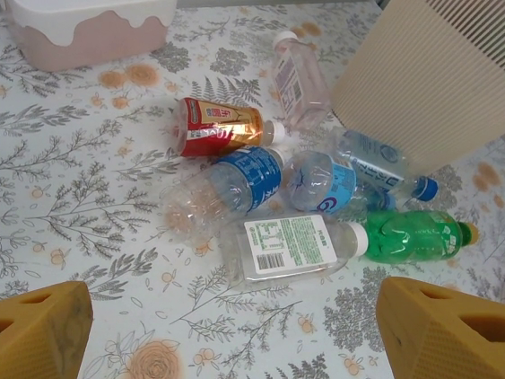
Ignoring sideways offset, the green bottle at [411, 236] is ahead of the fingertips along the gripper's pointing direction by 9.9 in.
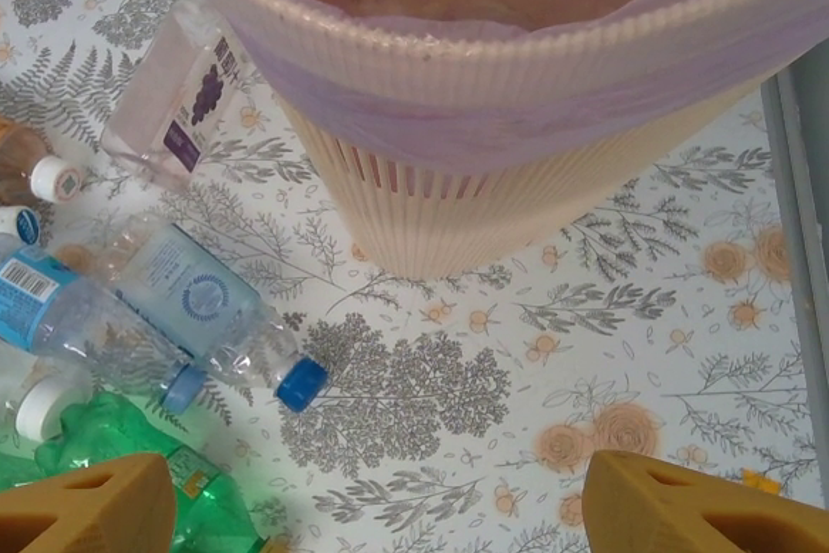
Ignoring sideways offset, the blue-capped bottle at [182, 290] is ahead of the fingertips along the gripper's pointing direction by 9.2 in.
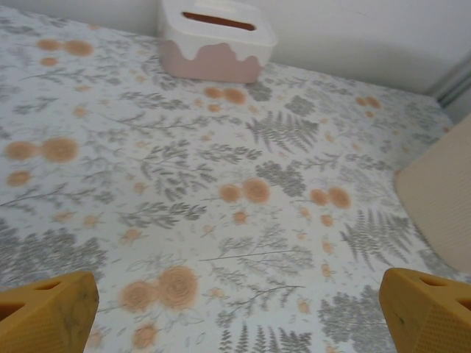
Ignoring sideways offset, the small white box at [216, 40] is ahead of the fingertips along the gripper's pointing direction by 16.7 in.
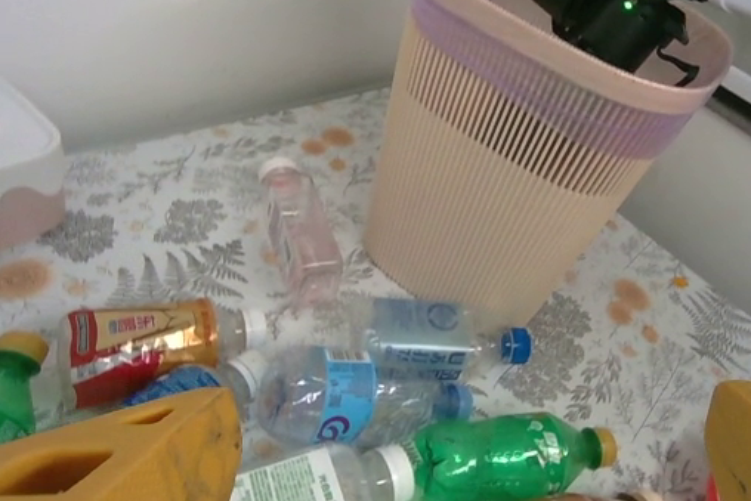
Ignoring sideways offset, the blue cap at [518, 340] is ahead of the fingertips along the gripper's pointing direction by 13.4 in.
